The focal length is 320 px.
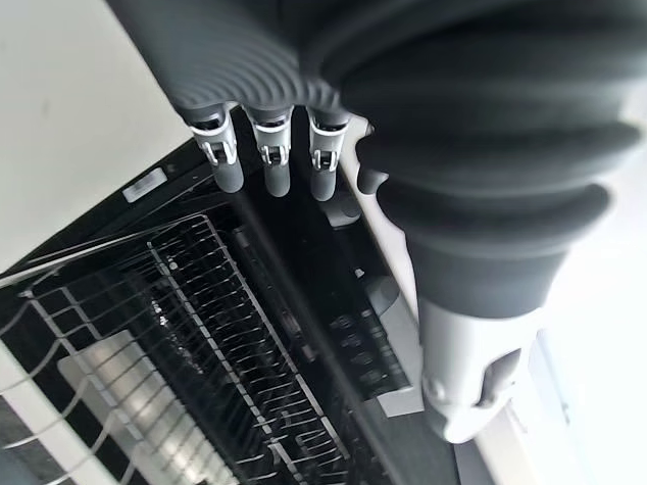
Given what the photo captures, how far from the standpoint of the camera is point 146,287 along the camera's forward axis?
0.379m

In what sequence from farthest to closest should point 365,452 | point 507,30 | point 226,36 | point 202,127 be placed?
1. point 365,452
2. point 202,127
3. point 226,36
4. point 507,30

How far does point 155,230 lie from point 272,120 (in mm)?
258

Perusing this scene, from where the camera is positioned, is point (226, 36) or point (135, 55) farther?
point (135, 55)

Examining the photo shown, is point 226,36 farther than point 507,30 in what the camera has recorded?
Yes

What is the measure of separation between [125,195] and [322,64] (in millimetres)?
343

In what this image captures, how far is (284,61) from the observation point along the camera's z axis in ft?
0.220

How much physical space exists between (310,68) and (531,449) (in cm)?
37.1

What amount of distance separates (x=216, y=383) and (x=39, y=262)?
9.53 inches

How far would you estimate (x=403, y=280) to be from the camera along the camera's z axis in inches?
10.75

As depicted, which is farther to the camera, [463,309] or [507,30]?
[463,309]

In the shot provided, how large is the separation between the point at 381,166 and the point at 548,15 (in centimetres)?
3.4

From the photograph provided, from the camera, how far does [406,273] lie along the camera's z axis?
0.269 metres

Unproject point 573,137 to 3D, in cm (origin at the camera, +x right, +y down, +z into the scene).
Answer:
(3.5, -1.5, 4.5)

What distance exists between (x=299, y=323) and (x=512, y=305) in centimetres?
27.9

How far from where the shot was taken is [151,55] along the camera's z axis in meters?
0.072

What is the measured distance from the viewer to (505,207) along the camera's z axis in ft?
0.179

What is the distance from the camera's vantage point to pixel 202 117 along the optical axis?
10.9 cm

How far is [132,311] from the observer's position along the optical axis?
382mm

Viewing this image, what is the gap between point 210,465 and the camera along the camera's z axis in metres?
0.403

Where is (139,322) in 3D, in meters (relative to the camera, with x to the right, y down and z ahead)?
(-0.223, 0.097, 0.385)

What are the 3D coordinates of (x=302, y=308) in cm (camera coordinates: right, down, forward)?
(-2.2, 6.8, 32.3)

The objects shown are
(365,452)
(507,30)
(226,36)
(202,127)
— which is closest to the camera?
(507,30)
